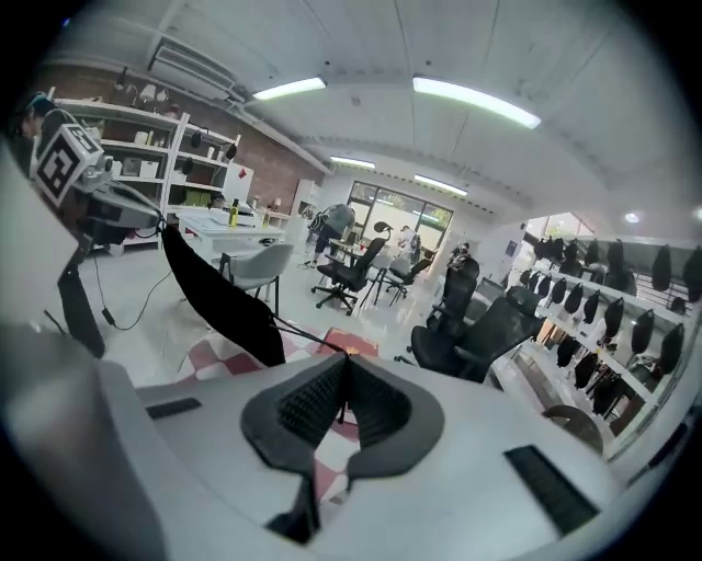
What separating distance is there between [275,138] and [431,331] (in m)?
4.608

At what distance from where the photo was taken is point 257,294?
1553 millimetres

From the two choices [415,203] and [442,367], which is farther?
[415,203]

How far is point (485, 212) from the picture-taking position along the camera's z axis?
3.690 meters

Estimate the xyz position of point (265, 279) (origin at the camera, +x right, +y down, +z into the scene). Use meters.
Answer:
(-0.673, 0.052, 1.218)

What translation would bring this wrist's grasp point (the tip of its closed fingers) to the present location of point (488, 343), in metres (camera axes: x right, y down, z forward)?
(0.987, 0.448, 0.813)

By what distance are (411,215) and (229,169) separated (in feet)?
14.662

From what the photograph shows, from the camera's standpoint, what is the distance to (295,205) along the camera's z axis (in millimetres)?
4720

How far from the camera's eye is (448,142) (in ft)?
6.600

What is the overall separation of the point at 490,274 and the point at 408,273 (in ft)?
10.929

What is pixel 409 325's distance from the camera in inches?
87.73

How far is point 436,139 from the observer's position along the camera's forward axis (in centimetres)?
208.0

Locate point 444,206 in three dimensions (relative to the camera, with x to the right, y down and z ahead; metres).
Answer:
(2.630, -1.880, 4.079)

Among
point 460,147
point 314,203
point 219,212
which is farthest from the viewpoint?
point 314,203

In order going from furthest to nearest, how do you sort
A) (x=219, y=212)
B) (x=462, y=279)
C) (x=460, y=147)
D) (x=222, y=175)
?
1. (x=222, y=175)
2. (x=460, y=147)
3. (x=462, y=279)
4. (x=219, y=212)

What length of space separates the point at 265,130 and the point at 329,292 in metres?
3.636

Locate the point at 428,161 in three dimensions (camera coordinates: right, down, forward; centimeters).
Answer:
(154.6, -224.1, 275.0)

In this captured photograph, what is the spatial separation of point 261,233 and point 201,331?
0.920 metres

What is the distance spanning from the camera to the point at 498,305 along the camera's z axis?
3.517ft

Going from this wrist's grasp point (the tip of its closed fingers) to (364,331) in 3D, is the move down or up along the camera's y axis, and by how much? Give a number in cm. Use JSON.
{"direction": "down", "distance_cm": 60.1}

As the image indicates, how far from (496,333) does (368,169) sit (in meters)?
5.007

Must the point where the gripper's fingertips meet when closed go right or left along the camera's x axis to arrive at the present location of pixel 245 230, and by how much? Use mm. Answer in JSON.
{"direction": "left", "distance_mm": 774}

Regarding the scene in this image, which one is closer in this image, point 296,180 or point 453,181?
point 453,181

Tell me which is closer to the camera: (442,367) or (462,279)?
(442,367)

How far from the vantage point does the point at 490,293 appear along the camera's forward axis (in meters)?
3.852

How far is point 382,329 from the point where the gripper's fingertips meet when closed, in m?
1.968

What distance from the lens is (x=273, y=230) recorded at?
1394 millimetres
